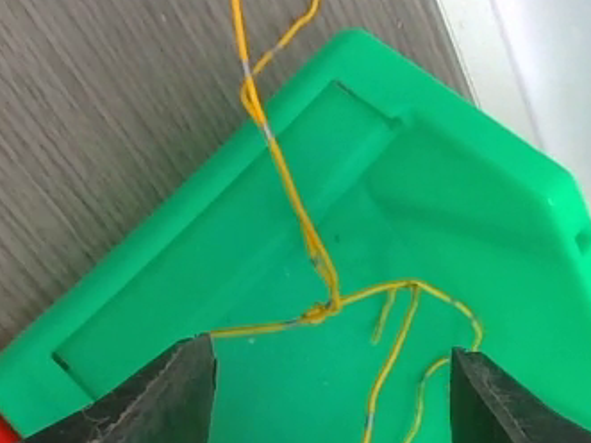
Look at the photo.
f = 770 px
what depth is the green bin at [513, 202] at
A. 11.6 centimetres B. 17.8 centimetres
B
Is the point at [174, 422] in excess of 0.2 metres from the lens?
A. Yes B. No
B
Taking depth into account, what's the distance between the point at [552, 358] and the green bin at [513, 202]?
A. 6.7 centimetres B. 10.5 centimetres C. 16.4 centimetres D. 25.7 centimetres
A
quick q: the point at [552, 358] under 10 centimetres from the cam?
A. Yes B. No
B
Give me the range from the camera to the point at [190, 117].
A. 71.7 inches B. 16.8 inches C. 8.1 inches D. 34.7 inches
C
